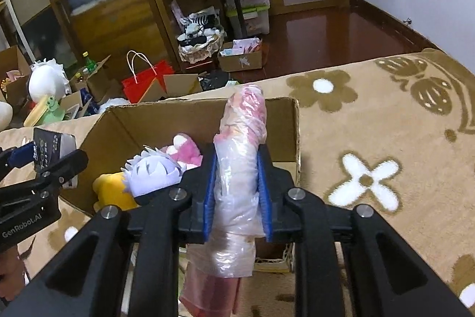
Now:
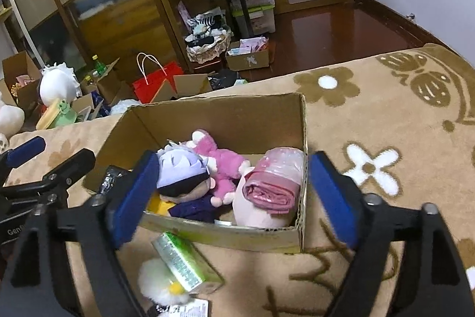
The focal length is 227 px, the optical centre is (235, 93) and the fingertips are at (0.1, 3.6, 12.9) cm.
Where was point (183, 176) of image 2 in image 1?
[159, 186]
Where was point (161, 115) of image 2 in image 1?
[142, 117]
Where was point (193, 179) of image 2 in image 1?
[170, 189]
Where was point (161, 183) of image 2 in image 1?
[136, 192]
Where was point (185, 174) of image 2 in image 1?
[161, 183]
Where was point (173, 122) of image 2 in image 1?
[155, 125]
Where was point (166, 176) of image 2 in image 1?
[141, 185]
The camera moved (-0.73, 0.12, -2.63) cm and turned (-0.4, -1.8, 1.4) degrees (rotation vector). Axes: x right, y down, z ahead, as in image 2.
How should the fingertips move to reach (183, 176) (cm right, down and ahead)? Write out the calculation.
Same point in image 1: (159, 186)
Lens distortion: too large to triangulate
Estimated depth ≈ 23.0 cm
Right of the camera ≈ -5.6 cm
Down from the camera ≈ 9.1 cm
Offset = (right, down, depth) - fingertips = (-5.6, 9.1, 23.0) - (0.1, 3.6, 12.9) = (-5.7, 5.5, 10.1) cm
If I closed now, would that point be between the fingertips? no
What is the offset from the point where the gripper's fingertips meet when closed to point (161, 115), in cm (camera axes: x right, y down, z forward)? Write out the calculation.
Same point in image 1: (142, 117)
Lens distortion: too large to triangulate
Estimated depth ≈ 30.2 cm
Right of the camera ≈ -10.2 cm
Down from the camera ≈ 3.0 cm
Offset = (right, down, depth) - fingertips = (-10.2, 3.0, 30.2) - (0.1, 3.6, 12.9) = (-10.3, -0.6, 17.3) cm
If I closed now, would that point be between the fingertips? no
